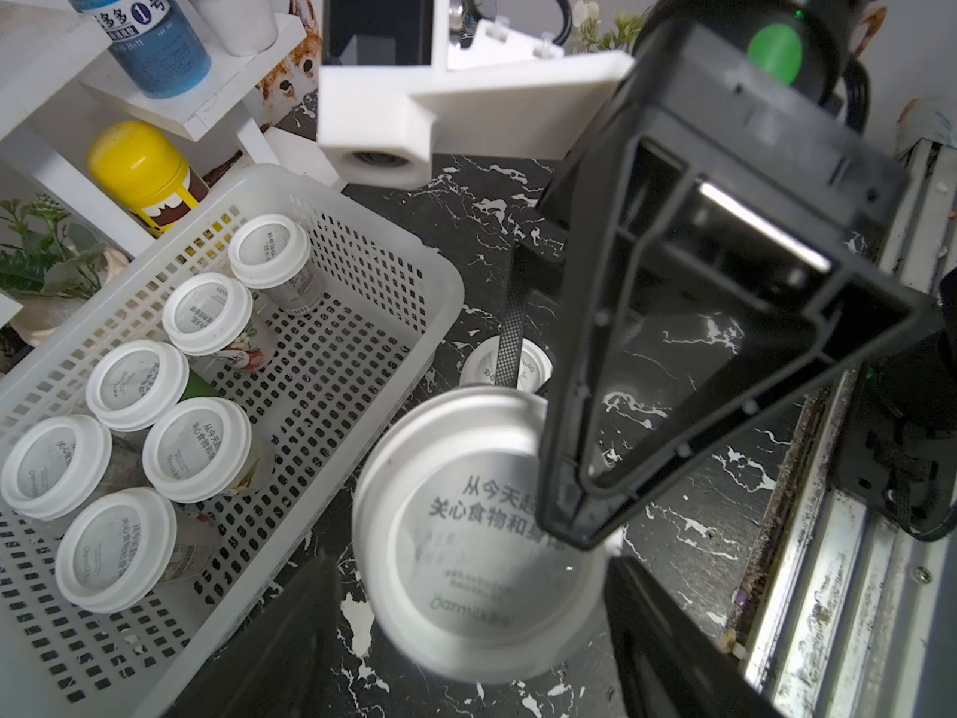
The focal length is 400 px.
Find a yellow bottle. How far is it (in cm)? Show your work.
Position in the image: (137, 166)
Edges: (118, 199), (172, 145)
Span in the image = sqrt((172 - 118)^2 + (199 - 145)^2) = 76 px
Actual span: about 6.6 cm
Distance from the camera = focal length * actual span / span in the image = 400 * 6.6 / 76 = 34.7 cm
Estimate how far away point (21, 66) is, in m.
0.242
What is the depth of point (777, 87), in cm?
8.2
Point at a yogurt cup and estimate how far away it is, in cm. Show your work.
Position in the image: (134, 544)
Edges: (107, 496), (152, 587)
Span in the image = sqrt((152 - 107)^2 + (587 - 496)^2) = 102 px
Actual span: about 6.6 cm
Distance from the camera = focal length * actual span / span in the image = 400 * 6.6 / 102 = 25.9 cm
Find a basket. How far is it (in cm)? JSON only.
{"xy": [58, 659], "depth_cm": 23.0}
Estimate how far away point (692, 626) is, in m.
0.069
